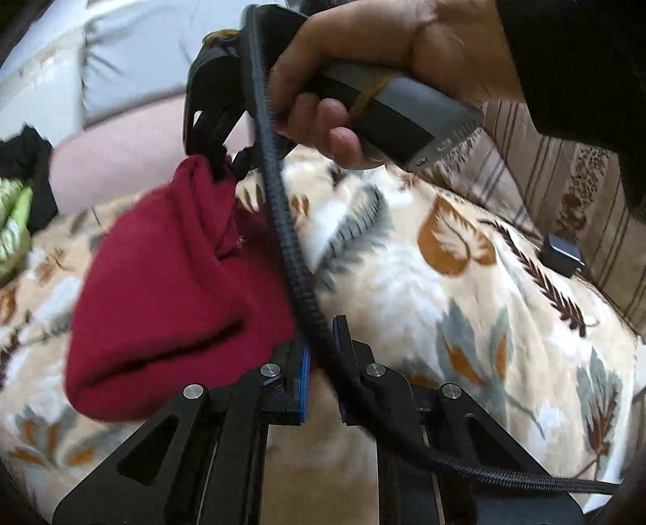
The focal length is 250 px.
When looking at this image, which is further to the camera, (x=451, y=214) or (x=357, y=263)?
(x=451, y=214)

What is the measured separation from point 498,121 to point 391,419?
19.68 inches

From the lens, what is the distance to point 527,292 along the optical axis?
20.4 centimetres

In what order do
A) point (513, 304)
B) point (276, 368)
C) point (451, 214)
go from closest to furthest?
point (276, 368)
point (513, 304)
point (451, 214)

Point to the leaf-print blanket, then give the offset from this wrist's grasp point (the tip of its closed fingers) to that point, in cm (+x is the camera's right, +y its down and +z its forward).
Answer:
(464, 282), offset (14.3, -1.6, 8.7)

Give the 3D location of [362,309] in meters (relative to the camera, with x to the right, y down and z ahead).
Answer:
(0.034, 0.037, 0.199)

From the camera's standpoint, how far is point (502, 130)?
310 millimetres

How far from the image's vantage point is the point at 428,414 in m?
0.063

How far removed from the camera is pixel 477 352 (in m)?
0.161

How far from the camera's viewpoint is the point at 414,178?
0.413 metres

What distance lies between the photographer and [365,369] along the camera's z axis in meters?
0.080

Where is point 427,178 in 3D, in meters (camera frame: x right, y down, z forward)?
(0.211, -0.169, 0.437)

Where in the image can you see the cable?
(298, 282)

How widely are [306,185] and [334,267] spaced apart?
18.4 cm

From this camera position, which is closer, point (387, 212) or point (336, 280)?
point (336, 280)

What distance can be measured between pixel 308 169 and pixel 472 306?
339 mm

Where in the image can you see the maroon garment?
(169, 291)

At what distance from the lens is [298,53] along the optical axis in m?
0.081

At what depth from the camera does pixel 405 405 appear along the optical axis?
0.202ft

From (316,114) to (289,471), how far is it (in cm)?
18.1
